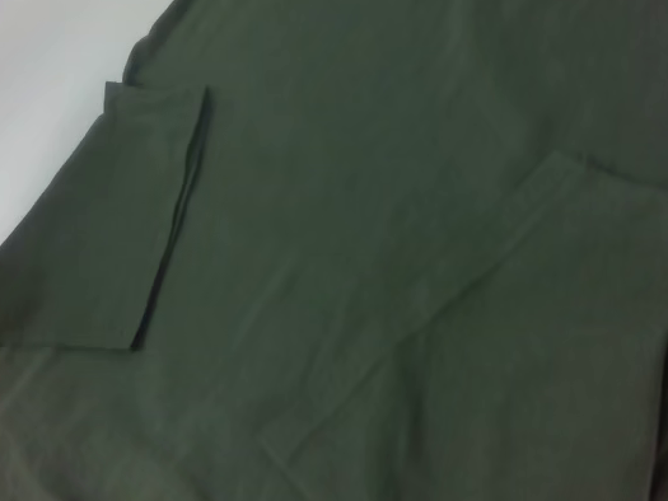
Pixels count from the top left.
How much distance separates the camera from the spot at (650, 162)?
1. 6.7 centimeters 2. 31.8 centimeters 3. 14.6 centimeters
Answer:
2
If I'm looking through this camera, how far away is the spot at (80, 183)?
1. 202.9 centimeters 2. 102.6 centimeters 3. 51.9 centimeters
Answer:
3
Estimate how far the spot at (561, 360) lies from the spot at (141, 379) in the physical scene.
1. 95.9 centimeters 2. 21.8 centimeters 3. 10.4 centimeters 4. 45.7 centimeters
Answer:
2
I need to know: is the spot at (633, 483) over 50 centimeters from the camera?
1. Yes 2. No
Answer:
2
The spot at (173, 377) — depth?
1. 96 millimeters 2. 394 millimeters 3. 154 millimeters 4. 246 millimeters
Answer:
2
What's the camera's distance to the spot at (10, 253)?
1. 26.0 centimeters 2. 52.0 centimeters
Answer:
2
